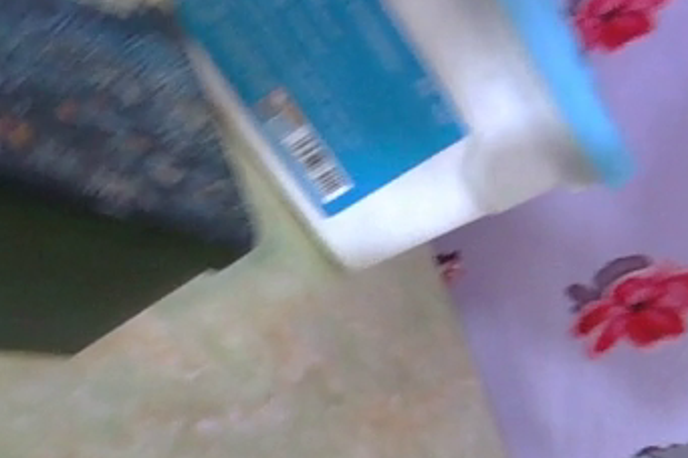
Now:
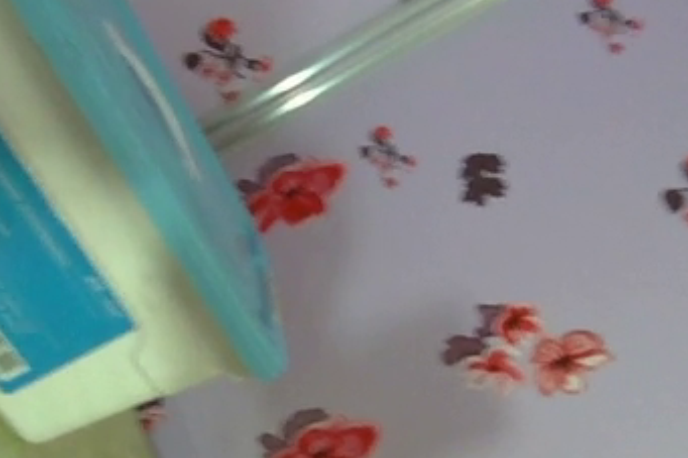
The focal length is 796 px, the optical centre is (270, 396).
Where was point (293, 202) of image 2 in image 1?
[611, 26]
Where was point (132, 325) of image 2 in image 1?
[461, 133]
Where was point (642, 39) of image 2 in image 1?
out of view
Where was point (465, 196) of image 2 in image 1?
out of view
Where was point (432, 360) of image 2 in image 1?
out of view
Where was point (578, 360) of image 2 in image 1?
out of view
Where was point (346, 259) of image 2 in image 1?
[678, 83]
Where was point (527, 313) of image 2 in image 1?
out of view
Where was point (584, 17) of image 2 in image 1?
out of view
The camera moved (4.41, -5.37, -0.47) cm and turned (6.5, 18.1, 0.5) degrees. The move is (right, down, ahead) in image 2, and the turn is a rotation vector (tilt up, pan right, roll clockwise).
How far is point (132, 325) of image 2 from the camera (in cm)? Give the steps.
Match in image 1: (461, 133)
Lens distortion: small
Without the rotation = (461, 133) rotated by (-6.5, -18.1, -0.5) degrees = (202, 235)
Parallax in y = 235 - 325 = -90 px
Pixels from centre = 235 - 396 = -161 px
Depth = (focal length · move down - pixels from centre · move ahead) / parallax = (796 · (-5.37) - (-161) · (-0.47)) / (-90) = (-4274.52 - 75.67) / (-90) = -4350.19 / (-90) = 48.3 cm
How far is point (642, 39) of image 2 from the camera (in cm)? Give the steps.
Match in image 1: out of view, so can't triangulate
Depth ≈ 75.1 cm
